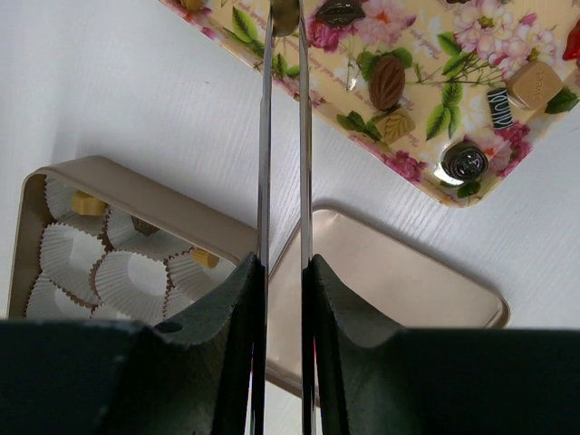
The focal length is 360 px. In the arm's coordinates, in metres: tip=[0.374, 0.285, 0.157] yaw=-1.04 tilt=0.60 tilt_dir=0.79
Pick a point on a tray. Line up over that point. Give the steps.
Tray: pixel (471, 36)
Where the gripper would land: (318, 188)
Offset right in the picture: about 0.096 m
Offset up in the picture: about 0.107 m
Picture right, in the arm's axes = (cos(yaw), sin(yaw)) = (cos(-1.04), sin(-1.04)) = (0.506, -0.862)
Picture up, in the arm's axes = (-sin(yaw), cos(yaw)) = (0.862, 0.506)
Move = offset right * picture right + offset up * picture up = 0.096 * (0.506, -0.862) + 0.107 * (0.862, 0.506) = (0.141, -0.029) m
Goal = tip + move = (0.374, 0.285) + (0.141, -0.029) = (0.515, 0.256) m
Length of the move = sqrt(0.141^2 + (-0.029)^2) = 0.144 m
Lined up to begin with (within 0.02 m)? 0.144 >= 0.02, so no
